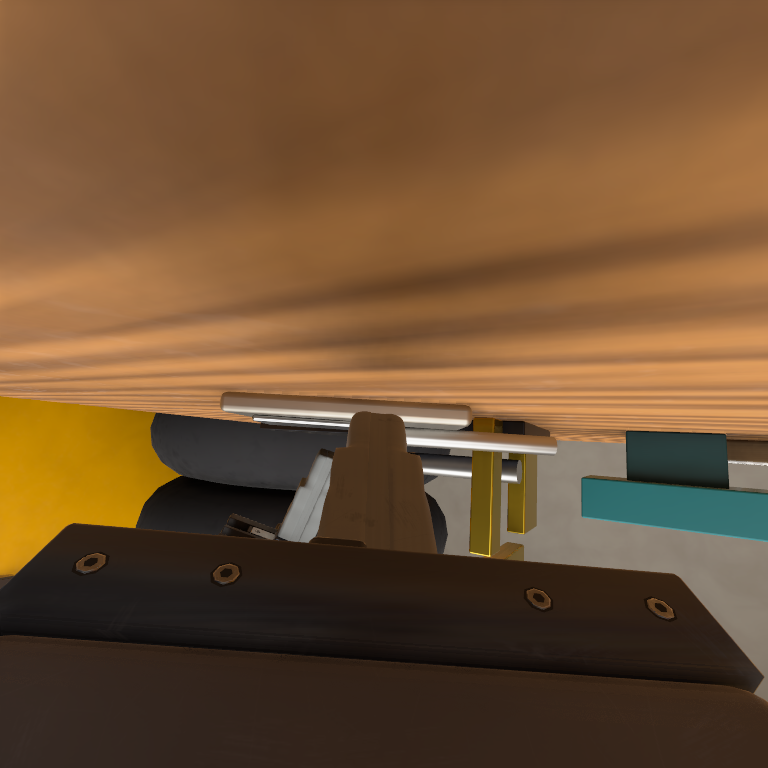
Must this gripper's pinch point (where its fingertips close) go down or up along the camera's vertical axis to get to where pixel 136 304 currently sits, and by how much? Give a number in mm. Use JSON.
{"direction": "up", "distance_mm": 41}

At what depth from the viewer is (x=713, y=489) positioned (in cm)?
36.5

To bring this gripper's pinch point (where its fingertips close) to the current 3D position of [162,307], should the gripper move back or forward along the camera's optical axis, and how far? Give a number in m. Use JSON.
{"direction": "back", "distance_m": 0.056}

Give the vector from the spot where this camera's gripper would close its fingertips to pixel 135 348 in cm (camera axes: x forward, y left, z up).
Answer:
(0.1, 9.5, 3.4)

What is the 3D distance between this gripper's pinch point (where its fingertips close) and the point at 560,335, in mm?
80

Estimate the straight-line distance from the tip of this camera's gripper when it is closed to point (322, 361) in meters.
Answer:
0.036

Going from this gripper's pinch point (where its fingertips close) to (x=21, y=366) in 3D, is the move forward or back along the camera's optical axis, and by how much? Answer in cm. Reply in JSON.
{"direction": "forward", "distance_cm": 7.6}

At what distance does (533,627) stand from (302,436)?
115.1cm

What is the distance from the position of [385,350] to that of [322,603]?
0.089 meters

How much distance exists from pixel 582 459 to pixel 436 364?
194.63 inches

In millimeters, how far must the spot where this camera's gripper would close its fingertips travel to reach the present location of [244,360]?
64

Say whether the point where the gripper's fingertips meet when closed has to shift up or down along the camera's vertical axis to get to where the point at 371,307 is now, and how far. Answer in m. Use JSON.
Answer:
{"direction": "up", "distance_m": 0.038}

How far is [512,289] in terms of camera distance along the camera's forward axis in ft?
0.264

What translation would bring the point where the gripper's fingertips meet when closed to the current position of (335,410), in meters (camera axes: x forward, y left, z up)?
(0.124, 0.031, 0.002)

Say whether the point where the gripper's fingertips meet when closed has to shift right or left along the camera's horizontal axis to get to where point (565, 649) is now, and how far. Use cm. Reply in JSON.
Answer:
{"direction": "right", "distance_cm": 2.9}

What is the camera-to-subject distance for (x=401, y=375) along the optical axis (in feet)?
0.607

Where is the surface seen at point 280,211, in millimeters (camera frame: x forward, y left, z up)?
(58, 15, 24)

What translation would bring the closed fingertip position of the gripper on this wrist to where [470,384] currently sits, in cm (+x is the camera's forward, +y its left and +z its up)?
(3.5, -4.5, 2.0)

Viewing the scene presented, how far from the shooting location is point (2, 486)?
157.3 centimetres

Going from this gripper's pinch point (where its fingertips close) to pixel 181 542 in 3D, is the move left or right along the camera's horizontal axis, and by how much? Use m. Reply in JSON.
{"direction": "left", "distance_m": 0.031}
